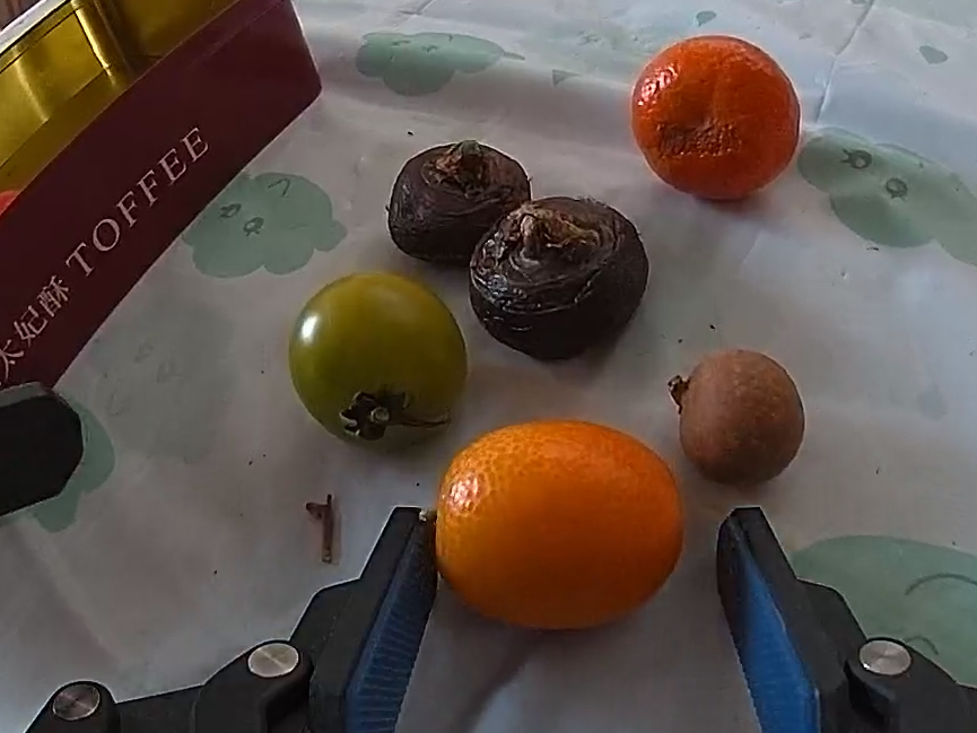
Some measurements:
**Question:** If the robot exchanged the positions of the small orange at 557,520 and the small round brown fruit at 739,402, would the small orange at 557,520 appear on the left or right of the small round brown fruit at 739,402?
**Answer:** right

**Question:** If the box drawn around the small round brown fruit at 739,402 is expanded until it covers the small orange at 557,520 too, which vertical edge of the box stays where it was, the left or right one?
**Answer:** right

